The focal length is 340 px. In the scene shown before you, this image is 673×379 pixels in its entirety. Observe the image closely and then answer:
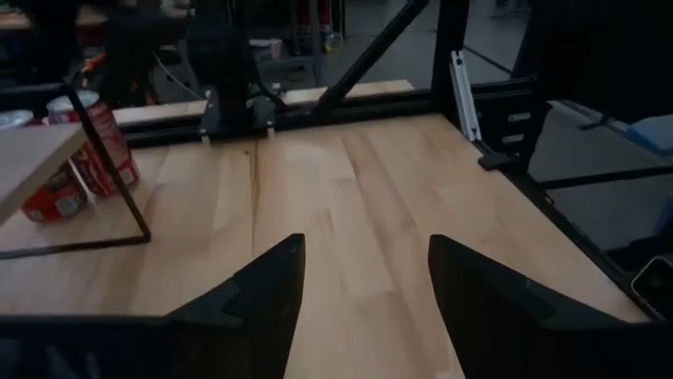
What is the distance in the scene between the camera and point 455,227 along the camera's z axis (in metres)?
0.380

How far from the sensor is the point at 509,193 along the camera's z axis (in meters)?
0.424

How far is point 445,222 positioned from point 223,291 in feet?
1.148

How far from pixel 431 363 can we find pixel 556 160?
87.68 inches

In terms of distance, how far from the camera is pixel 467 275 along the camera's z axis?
0.264ft

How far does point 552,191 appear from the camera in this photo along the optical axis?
183.1 centimetres

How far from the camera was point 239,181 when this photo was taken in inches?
18.51

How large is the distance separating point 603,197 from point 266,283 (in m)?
2.202

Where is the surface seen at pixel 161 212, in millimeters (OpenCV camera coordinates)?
(-222, 24, 423)

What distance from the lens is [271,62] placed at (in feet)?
8.883

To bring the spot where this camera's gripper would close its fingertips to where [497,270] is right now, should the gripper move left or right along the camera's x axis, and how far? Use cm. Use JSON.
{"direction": "right", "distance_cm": 2.7}

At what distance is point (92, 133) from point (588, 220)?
1.966 metres

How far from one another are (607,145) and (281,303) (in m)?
2.746

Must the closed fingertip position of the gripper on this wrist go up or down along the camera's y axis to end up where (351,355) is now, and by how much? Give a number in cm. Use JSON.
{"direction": "down", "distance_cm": 11.0}

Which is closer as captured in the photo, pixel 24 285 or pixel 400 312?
pixel 400 312

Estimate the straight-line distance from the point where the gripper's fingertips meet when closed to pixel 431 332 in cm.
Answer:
20.8

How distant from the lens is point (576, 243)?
35.1 cm

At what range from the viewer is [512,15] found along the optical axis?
4549 millimetres

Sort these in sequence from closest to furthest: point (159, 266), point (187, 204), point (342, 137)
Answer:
1. point (159, 266)
2. point (187, 204)
3. point (342, 137)

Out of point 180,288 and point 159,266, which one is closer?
point 180,288

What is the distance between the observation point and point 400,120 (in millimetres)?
602

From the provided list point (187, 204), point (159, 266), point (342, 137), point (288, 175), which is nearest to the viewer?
point (159, 266)

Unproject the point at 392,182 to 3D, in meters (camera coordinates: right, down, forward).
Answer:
(0.072, -0.013, 0.453)

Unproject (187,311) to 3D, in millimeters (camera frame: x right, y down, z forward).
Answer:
(-27, 21, 60)

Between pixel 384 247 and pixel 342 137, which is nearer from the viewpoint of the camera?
pixel 384 247

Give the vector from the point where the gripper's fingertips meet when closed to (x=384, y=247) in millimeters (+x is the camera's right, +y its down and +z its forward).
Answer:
(38, 39, 251)

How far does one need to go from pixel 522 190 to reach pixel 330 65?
3.006m
